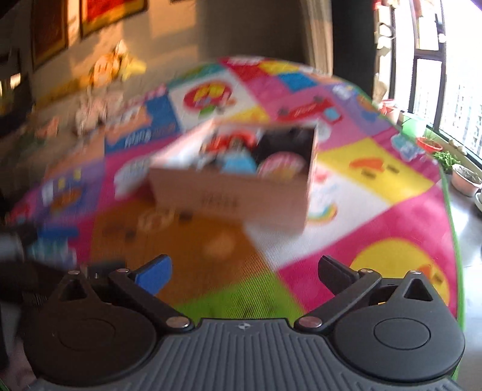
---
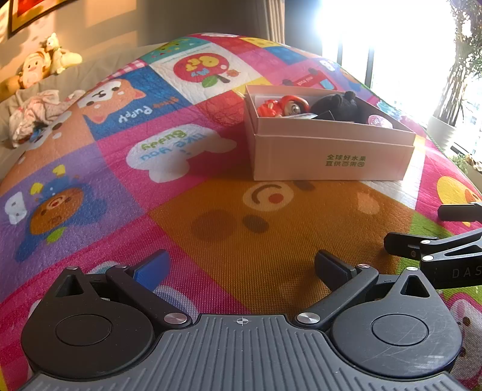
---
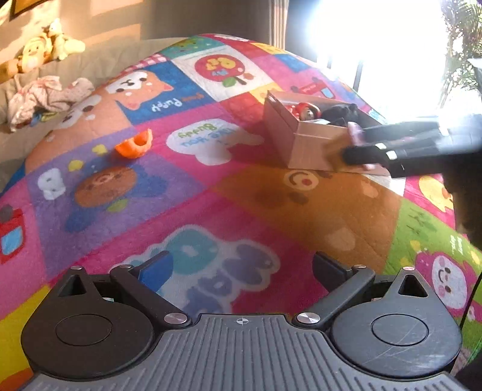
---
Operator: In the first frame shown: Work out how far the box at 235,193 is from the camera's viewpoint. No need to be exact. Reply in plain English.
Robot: The box at 235,193 appears at a camera distance of 0.24 m.
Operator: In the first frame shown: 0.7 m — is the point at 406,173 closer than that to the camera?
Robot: yes
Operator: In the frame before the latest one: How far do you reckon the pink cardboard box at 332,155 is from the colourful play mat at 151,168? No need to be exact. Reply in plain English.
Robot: The actual distance between the pink cardboard box at 332,155 and the colourful play mat at 151,168 is close to 0.21 m.
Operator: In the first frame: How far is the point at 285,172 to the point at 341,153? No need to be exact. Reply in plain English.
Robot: The real-world distance between the point at 285,172 and the point at 341,153 is approximately 0.24 m.
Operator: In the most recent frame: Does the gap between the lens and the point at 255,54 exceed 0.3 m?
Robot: yes
